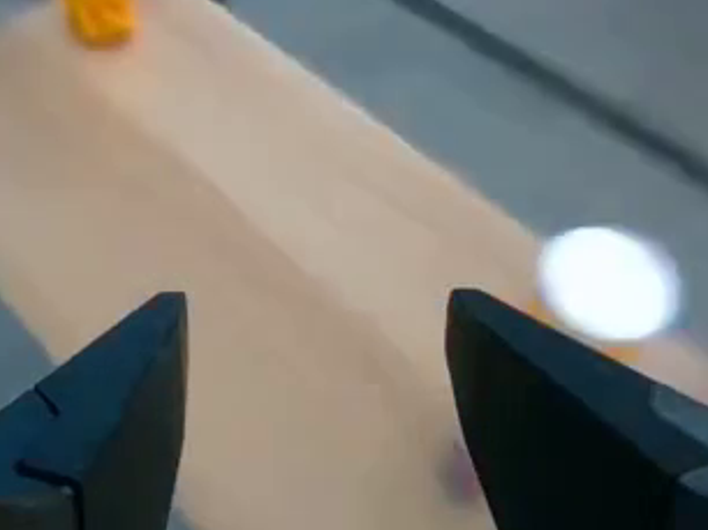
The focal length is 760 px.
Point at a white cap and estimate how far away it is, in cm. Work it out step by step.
Location: (605, 274)
Edges: (537, 284), (679, 284)
Size in pixels = 679 - 537 = 142 px
Actual size ≈ 4.7 cm
Distance from the camera = focal length × actual size / size in pixels = 760 × 4.7 / 142 = 25.2 cm
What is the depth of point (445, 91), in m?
1.784
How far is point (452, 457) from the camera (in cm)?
27.9
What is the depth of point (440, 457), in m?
0.284
